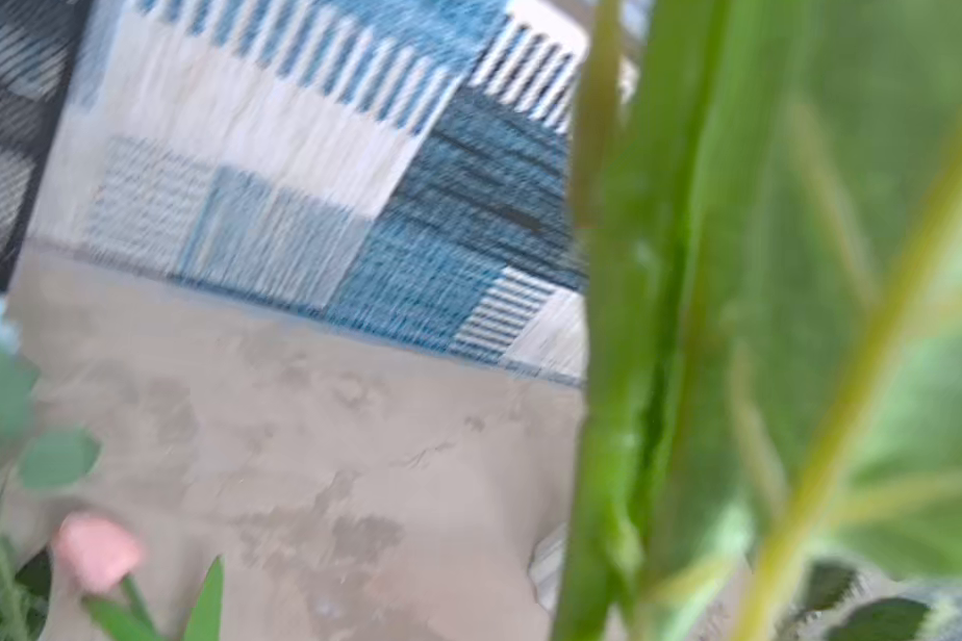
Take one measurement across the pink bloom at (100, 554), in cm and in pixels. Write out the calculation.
Actual span ~ 4.3 cm
Edge pixels: (65, 519), (123, 577)
Apparent span = sqrt((123 - 65)**2 + (577 - 519)**2) = 82 px
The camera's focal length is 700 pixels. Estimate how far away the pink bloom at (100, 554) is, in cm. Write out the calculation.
Distance from the camera = focal length * actual span / apparent span = 700 * 4.3 / 82 = 36.7 cm
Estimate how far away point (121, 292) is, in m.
0.53
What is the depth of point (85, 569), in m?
0.39
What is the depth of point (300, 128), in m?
0.52
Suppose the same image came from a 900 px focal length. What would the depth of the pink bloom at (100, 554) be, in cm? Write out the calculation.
Distance from the camera = focal length * actual span / apparent span = 900 * 4.3 / 82 = 47.2 cm
